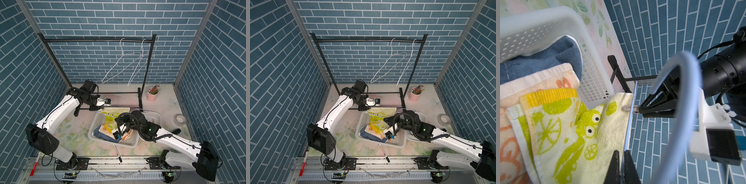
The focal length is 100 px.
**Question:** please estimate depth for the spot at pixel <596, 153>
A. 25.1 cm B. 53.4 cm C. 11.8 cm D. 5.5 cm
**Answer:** A. 25.1 cm

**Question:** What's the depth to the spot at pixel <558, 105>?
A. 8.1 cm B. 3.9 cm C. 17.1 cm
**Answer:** C. 17.1 cm

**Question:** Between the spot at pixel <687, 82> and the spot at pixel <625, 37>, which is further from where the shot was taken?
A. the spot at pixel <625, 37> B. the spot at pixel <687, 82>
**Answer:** A. the spot at pixel <625, 37>

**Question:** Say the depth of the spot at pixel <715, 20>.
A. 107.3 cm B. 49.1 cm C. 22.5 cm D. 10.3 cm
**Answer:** B. 49.1 cm

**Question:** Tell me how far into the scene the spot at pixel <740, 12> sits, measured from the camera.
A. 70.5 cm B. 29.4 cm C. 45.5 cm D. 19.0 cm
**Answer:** C. 45.5 cm

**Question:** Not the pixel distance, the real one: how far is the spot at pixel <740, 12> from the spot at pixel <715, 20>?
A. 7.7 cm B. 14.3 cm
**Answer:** A. 7.7 cm

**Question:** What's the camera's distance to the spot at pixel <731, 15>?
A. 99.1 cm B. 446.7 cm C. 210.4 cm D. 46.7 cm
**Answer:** D. 46.7 cm

